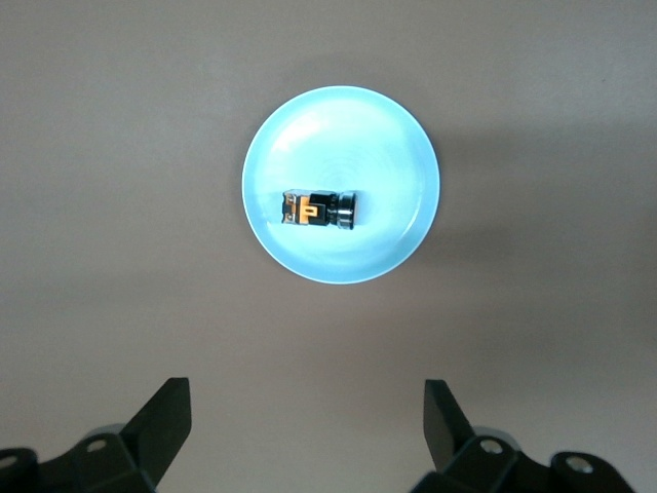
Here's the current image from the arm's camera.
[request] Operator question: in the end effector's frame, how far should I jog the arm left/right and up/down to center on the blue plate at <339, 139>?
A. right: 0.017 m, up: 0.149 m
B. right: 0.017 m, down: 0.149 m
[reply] A.
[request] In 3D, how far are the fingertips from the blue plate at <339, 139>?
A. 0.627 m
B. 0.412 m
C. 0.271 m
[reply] C.
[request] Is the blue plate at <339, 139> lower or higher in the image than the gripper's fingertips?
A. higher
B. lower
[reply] A.
